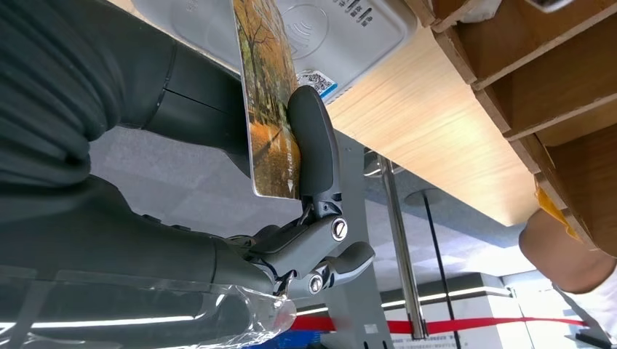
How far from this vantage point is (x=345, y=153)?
145.4 centimetres

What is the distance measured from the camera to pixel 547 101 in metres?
0.123

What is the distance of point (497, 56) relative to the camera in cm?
11.6

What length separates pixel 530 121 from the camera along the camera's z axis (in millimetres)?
125

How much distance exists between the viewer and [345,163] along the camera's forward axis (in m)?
1.425

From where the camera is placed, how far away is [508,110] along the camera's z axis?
13.3cm
